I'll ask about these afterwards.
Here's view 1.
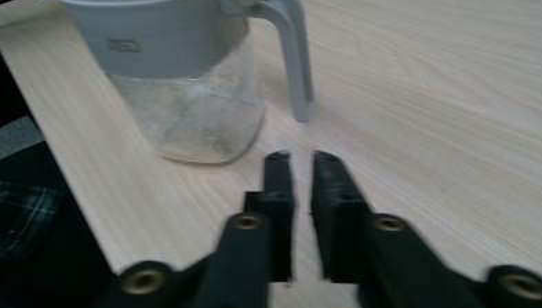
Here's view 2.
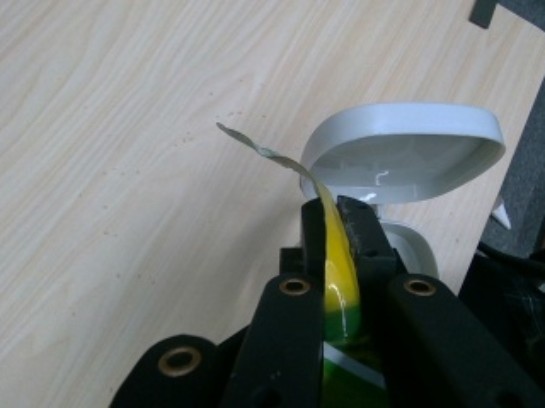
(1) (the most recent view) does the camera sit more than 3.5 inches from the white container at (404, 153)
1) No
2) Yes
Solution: 2
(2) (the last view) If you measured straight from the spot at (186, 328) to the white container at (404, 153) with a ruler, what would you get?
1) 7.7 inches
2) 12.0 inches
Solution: 1
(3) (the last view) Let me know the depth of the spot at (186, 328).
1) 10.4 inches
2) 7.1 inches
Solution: 1
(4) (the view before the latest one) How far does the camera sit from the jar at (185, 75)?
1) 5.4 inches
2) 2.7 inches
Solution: 1
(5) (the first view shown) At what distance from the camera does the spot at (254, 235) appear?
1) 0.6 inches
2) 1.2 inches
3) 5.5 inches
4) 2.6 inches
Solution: 4
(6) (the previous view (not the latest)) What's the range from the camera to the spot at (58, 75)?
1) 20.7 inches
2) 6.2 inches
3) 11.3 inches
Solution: 3
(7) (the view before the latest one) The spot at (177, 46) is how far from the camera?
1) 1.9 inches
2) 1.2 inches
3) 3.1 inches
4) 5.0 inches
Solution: 4
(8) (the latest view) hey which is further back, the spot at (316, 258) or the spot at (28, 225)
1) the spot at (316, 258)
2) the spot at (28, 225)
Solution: 2
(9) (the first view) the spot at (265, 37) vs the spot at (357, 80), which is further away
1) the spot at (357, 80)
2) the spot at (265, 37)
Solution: 2
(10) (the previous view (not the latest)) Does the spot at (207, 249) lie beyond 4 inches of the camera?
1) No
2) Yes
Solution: 2
